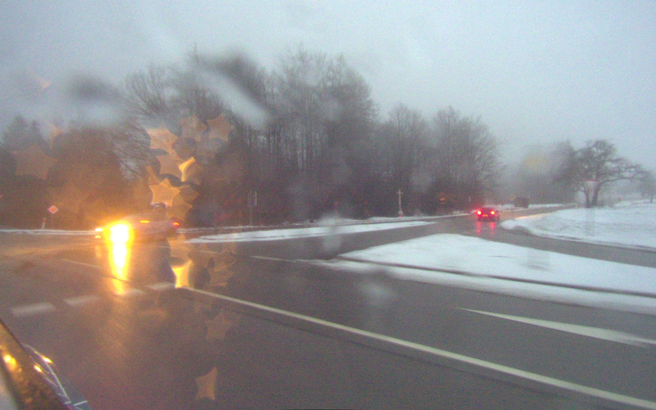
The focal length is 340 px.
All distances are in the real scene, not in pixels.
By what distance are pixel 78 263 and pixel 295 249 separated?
670 cm

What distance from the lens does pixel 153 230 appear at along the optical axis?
57.1ft

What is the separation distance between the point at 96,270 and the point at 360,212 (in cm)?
3707

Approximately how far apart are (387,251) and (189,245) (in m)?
9.51

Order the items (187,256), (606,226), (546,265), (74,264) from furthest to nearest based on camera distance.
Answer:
1. (606,226)
2. (187,256)
3. (74,264)
4. (546,265)

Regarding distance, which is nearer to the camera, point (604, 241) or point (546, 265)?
point (546, 265)

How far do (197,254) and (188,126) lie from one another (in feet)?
33.7

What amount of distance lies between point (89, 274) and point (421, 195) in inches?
2083

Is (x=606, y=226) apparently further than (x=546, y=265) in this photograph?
Yes

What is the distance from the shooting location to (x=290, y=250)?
40.6 feet

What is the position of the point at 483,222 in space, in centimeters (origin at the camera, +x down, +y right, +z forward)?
(186, 1682, 3568)

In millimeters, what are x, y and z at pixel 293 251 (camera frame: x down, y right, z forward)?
(1660, -1059, 12155)

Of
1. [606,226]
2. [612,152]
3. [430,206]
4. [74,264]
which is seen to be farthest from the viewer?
[430,206]

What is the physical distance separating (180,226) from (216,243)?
4375mm

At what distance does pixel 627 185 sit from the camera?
16.3 metres

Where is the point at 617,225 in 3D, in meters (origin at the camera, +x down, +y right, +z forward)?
(1.13, 16.02, 18.51)

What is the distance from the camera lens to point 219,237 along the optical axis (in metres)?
17.1

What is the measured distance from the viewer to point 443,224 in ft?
50.0

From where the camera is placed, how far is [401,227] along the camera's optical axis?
26427 millimetres

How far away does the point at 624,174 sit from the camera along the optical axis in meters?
16.4

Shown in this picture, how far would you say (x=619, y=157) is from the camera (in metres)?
16.5

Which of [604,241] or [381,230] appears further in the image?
[381,230]

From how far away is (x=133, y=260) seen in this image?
10.4 meters
